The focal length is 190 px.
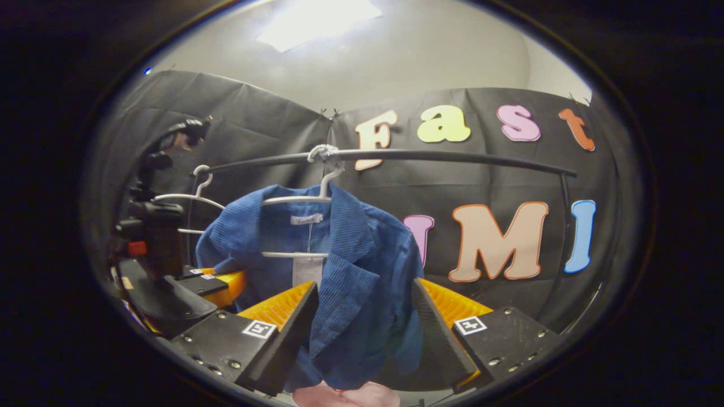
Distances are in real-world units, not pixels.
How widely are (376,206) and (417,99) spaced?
0.715 meters

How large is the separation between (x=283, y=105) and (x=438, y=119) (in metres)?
0.850

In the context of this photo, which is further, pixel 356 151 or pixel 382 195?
pixel 382 195

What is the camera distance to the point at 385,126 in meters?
0.840

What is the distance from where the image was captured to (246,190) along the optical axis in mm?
651

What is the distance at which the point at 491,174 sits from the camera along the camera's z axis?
51.5 centimetres

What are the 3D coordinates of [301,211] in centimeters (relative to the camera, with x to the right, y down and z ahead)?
(-9.3, 0.6, 25.7)

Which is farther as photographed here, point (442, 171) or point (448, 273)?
point (442, 171)

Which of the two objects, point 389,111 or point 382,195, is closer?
point 382,195

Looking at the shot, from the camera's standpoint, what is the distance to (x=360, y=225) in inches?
9.58

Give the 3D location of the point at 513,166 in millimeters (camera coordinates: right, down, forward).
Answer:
(244, -77, 210)

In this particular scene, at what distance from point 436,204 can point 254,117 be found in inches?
36.84

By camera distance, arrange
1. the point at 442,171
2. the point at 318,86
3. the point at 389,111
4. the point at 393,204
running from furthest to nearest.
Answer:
the point at 318,86 > the point at 389,111 > the point at 393,204 > the point at 442,171

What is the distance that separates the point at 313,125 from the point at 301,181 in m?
0.456

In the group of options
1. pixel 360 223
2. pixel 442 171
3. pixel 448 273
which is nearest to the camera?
pixel 360 223

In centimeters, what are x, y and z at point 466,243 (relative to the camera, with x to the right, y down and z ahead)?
(34.0, 13.2, 51.4)

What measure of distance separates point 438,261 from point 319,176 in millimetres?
781

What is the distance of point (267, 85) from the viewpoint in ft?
2.294

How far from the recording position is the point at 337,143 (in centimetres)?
103.4

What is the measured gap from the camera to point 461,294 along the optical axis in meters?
0.483

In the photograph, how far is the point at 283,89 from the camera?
0.867 m

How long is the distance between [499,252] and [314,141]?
43.54 inches

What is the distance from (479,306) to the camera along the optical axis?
0.075 meters
